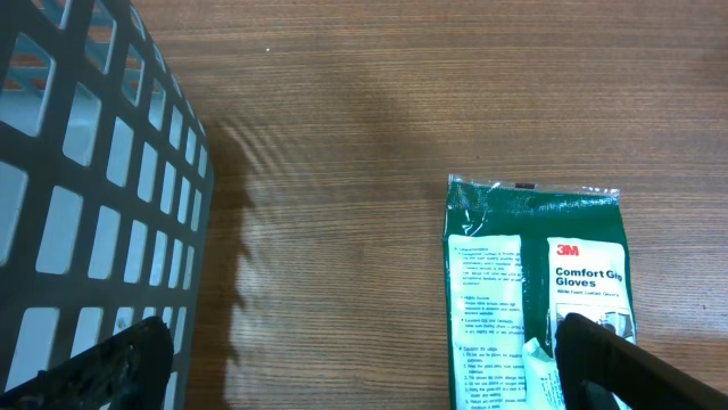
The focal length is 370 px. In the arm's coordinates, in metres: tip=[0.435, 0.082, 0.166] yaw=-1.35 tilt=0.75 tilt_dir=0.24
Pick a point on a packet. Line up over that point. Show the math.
Packet: at (535, 239)
Where the gripper would land: (367, 323)
Offset right in the picture ≈ 0.122 m
Offset up in the picture ≈ 0.060 m
Picture right, in the arm's axes = (cos(yaw), sin(yaw)) = (cos(-1.35), sin(-1.35)) = (0.219, -0.976)
Picture up, in the arm's axes = (-sin(yaw), cos(yaw)) = (0.976, 0.219)
Move = offset right × picture right + offset up × picture up = 0.122 × (0.219, -0.976) + 0.060 × (0.976, 0.219) = (0.085, -0.106) m
Target = tip + move = (0.435, 0.082) + (0.085, -0.106) = (0.520, -0.024) m
Length of the move = √(0.085² + (-0.106)²) = 0.136 m
Lined up already (within 0.02 m)? 0.136 ≥ 0.02, so no
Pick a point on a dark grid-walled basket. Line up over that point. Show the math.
Dark grid-walled basket: at (107, 166)
Where the gripper would land: (367, 323)
Offset right in the picture ≈ -0.101 m
Offset up in the picture ≈ 0.060 m
Picture right, in the arm's axes = (cos(yaw), sin(yaw)) = (cos(-1.35), sin(-1.35)) = (0.219, -0.976)
Picture up, in the arm's axes = (-sin(yaw), cos(yaw)) = (0.976, 0.219)
Move = offset right × picture right + offset up × picture up = -0.101 × (0.219, -0.976) + 0.060 × (0.976, 0.219) = (0.036, 0.112) m
Target = tip + move = (0.435, 0.082) + (0.036, 0.112) = (0.471, 0.194) m
Length of the move = √(0.036² + 0.112²) = 0.118 m
Lined up already (within 0.02 m)? 0.118 ≥ 0.02, so no
